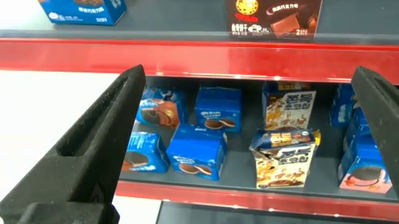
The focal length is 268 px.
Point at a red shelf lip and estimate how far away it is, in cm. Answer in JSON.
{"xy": [228, 54], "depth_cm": 28.4}
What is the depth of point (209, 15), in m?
0.31
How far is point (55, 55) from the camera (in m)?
0.31
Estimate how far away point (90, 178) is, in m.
0.08
